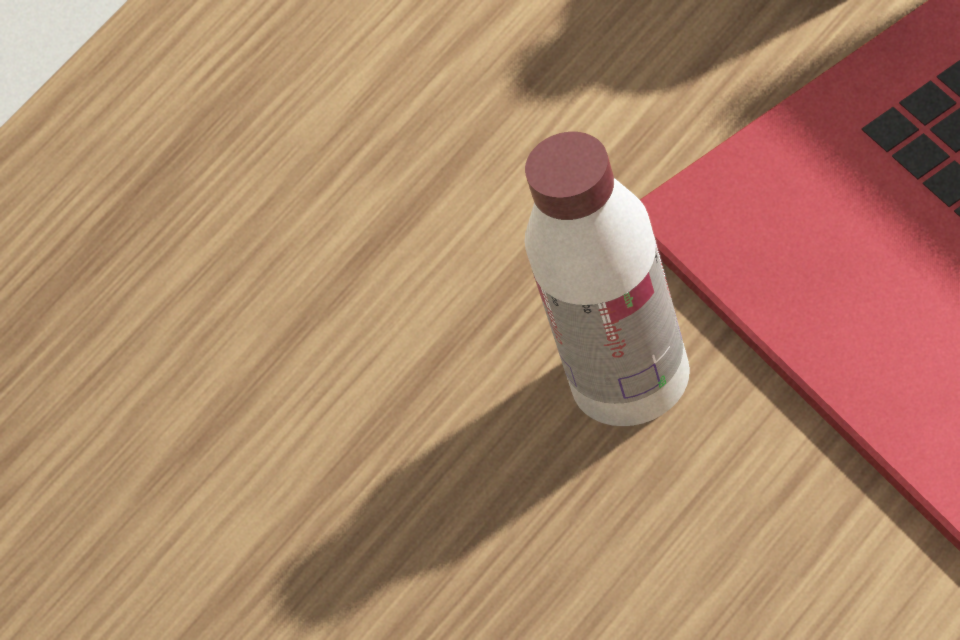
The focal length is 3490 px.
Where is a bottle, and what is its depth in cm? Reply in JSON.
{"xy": [602, 284], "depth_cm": 125.5}
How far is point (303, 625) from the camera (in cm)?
130.1
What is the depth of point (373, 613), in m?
1.297
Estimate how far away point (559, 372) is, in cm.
134.6
